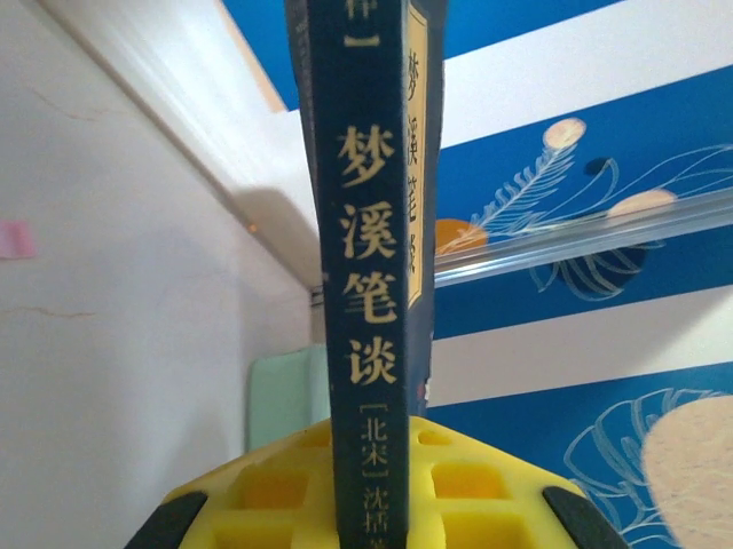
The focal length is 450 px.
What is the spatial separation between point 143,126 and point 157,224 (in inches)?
4.24

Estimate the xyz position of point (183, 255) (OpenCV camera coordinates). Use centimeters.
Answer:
(-19.6, -1.9, 48.1)

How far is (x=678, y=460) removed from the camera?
590mm

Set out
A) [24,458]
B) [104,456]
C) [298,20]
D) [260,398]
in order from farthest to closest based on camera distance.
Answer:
1. [260,398]
2. [104,456]
3. [24,458]
4. [298,20]

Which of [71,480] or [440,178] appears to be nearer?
[71,480]

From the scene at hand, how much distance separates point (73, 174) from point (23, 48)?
0.10 metres

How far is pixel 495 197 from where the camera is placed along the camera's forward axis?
673 mm

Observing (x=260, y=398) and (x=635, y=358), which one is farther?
(x=635, y=358)

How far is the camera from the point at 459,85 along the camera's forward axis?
500mm

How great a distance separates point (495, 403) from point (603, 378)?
16.1cm

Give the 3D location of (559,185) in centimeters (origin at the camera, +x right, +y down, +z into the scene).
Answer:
(28.3, -13.0, 66.0)

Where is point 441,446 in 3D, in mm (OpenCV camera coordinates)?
(13, 29, 76)

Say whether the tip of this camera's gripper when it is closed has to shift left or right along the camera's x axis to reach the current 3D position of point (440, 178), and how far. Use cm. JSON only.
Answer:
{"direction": "right", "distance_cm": 10.1}

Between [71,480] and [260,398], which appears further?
[260,398]

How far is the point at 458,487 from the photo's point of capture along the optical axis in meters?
0.07

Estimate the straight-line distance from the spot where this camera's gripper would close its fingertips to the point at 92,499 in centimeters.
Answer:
31.8

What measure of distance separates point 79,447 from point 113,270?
143 millimetres

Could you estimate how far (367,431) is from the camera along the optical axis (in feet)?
0.18

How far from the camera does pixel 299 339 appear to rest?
71.3cm

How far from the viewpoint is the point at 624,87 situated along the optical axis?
518mm

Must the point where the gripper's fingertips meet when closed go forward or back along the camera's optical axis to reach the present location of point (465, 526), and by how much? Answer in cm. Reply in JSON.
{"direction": "back", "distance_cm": 3.5}

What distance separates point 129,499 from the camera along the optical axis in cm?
34.2

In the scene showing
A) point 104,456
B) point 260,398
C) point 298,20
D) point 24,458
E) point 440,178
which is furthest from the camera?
point 440,178

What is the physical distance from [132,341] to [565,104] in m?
0.53

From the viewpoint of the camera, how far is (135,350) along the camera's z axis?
383 mm

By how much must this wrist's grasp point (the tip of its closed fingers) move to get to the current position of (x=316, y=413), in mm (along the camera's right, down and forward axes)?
(-57, 119, 403)

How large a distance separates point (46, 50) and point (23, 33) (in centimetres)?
1.8
